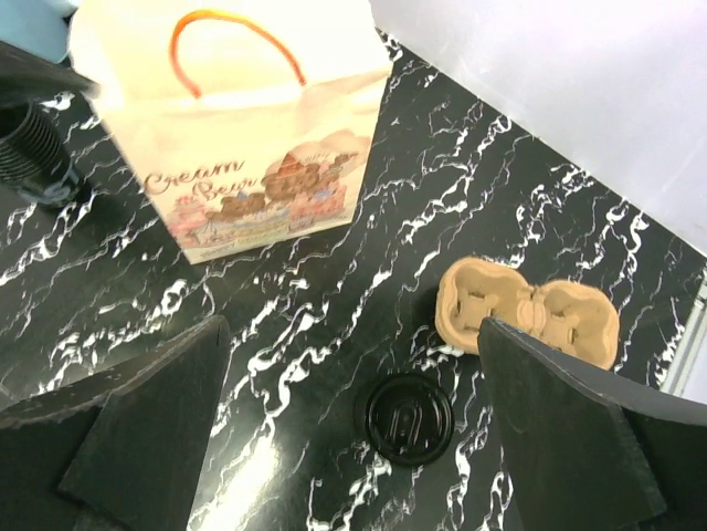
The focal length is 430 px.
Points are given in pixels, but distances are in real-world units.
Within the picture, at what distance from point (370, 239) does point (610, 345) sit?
12.35 inches

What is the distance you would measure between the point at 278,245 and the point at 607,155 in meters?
0.49

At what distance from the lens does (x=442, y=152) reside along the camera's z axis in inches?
25.03

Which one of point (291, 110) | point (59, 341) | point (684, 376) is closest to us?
point (291, 110)

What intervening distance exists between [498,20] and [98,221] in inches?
22.59

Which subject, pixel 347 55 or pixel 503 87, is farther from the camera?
pixel 503 87

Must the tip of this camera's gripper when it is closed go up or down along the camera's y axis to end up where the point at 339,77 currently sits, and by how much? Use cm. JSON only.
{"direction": "up", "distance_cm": 15.9}

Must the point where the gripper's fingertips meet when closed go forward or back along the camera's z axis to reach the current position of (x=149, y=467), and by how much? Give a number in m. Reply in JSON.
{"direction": "back", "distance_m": 0.057}

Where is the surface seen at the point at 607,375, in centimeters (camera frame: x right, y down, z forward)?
(5.4, 2.3, 9.3)

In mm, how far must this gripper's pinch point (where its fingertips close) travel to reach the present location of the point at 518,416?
60

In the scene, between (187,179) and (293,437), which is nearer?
(187,179)

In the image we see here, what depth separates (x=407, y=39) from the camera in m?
0.68

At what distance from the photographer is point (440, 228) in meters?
0.59

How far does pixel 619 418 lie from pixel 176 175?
358mm

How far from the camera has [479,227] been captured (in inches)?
23.80

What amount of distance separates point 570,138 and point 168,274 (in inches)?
23.37

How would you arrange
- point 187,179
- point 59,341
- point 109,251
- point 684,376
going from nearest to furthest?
point 187,179, point 59,341, point 109,251, point 684,376

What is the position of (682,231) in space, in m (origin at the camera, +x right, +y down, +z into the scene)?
(0.490, -0.058, 0.646)

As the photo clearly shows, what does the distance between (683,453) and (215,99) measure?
1.012 feet

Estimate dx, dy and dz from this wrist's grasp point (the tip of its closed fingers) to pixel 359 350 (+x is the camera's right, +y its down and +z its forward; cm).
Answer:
(0.4, 7.7, 37.5)

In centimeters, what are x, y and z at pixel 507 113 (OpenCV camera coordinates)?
(23.4, -24.5, 67.3)

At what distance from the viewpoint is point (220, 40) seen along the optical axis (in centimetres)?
38.9

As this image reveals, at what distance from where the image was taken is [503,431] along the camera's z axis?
0.412 ft

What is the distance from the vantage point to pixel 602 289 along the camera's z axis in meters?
0.60

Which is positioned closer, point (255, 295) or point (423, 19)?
point (255, 295)

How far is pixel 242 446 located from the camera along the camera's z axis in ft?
1.54

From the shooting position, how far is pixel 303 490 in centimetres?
46.6
